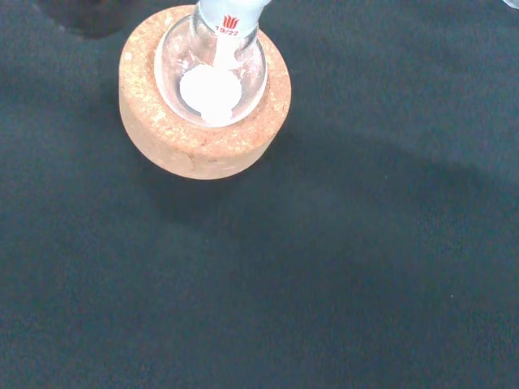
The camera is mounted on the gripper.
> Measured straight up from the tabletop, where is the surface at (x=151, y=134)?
about 1.0 in
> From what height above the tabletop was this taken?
about 8.7 in
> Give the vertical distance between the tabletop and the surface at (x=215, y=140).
about 1.1 in
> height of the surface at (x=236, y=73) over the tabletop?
about 1.8 in
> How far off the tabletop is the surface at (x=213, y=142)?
about 1.1 in
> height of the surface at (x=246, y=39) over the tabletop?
about 2.6 in
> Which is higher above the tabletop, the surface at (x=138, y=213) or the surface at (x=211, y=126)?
the surface at (x=211, y=126)
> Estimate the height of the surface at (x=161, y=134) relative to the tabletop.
about 1.1 in
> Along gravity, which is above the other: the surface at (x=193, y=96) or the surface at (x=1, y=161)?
the surface at (x=193, y=96)
